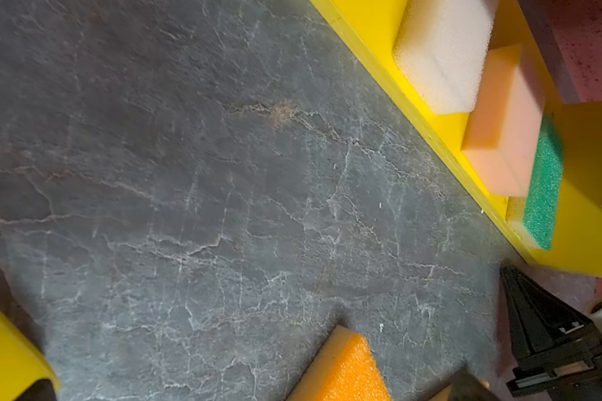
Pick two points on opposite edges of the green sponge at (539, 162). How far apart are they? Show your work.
Physical span ≈ 12.1 cm
Edge pixels: (527, 244), (546, 117)
Span in the image = √((546 − 527)² + (244 − 117)²) = 128 px
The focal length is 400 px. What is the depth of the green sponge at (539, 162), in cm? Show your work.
Distance from the camera = focal length × physical span / span in the image = 400 × 12.1 / 128 = 37.8 cm
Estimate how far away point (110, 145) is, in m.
0.164
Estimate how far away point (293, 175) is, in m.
0.228
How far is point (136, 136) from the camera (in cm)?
17.0
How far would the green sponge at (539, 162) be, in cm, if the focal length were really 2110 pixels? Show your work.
Distance from the camera = focal length × physical span / span in the image = 2110 × 12.1 / 128 = 199.5 cm
